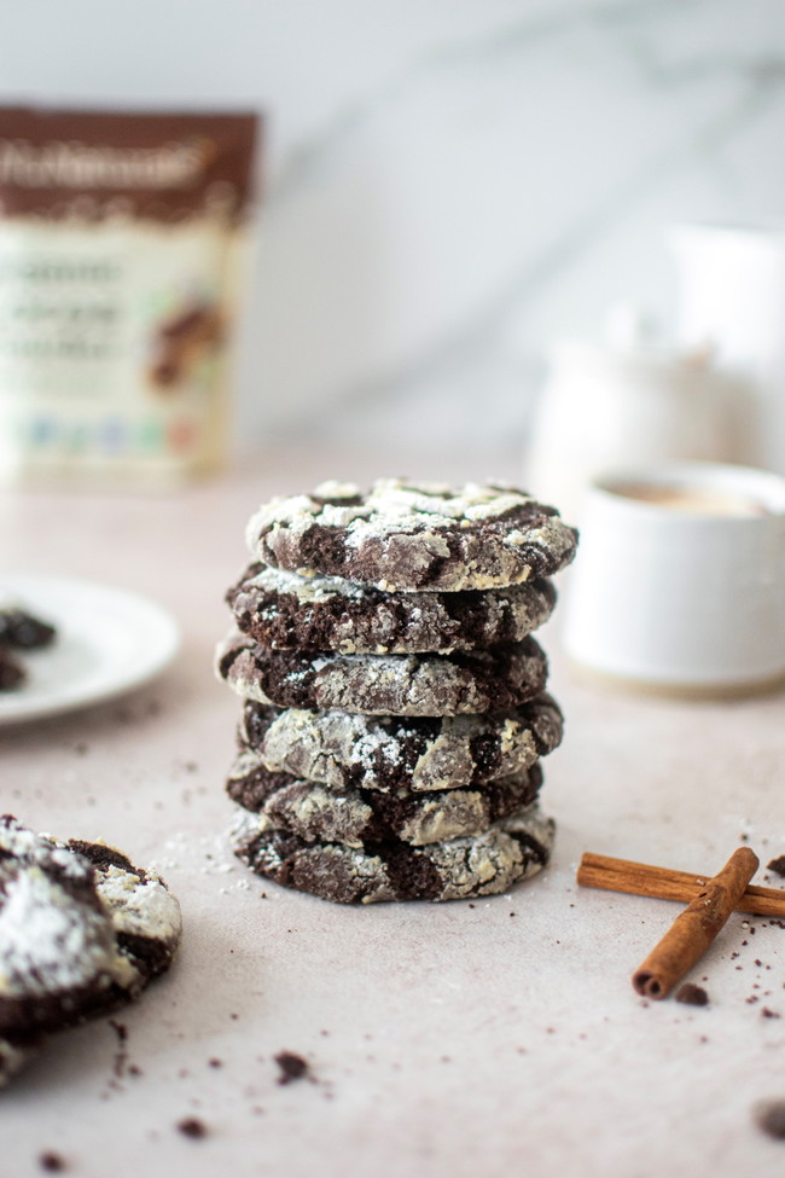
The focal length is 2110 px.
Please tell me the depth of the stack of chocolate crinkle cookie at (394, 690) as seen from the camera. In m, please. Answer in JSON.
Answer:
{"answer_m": 0.441}
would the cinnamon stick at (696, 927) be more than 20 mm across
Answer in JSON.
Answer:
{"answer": false}
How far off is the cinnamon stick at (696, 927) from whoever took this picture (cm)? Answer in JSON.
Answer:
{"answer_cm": 43.6}
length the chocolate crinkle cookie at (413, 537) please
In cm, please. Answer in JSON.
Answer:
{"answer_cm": 7.0}
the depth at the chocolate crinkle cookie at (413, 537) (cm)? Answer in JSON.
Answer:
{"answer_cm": 43.9}
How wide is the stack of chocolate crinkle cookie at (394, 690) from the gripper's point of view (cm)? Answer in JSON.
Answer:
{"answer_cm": 7.2}
